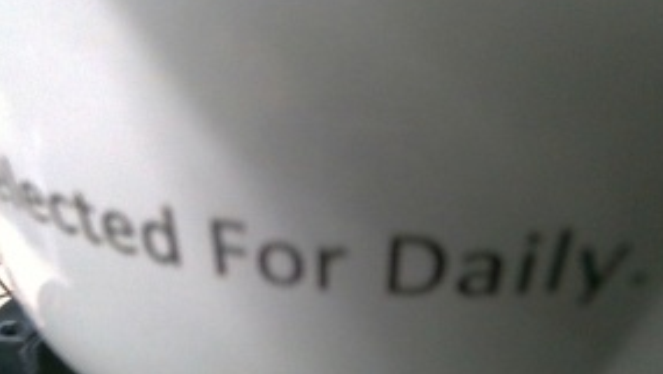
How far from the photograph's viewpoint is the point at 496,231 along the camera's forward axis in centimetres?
4.5

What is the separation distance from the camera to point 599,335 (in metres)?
0.050

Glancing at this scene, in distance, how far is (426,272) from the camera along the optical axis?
0.047 m

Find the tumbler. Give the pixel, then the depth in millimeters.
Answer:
(354, 166), 44 millimeters

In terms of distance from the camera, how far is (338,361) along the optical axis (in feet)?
0.166

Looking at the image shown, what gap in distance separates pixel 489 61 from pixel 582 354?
0.104ft

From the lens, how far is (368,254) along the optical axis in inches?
1.82

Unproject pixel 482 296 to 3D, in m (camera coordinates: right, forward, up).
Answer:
(0.014, 0.048, -0.010)

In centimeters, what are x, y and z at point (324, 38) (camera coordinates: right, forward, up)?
(-0.1, 4.1, 1.2)

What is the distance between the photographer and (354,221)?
0.045m

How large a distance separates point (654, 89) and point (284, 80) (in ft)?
0.100

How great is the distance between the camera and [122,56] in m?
0.043

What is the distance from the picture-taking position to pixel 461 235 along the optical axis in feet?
0.149
